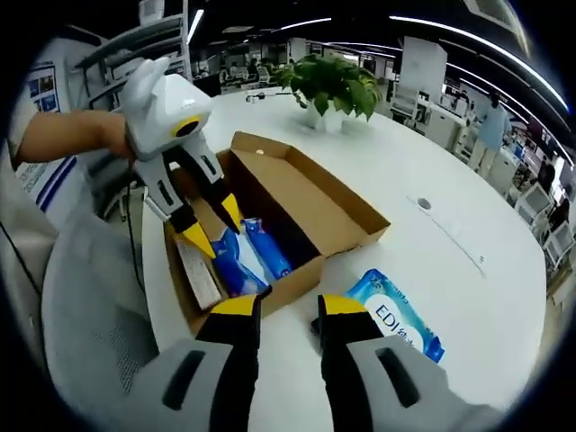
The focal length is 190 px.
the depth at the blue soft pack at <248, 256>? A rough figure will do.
23 cm
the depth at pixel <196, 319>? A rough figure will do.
15 cm
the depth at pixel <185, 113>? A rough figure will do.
11 cm
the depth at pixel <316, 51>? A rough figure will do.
445 cm
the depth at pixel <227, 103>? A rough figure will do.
107 cm
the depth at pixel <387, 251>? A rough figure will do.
29 cm
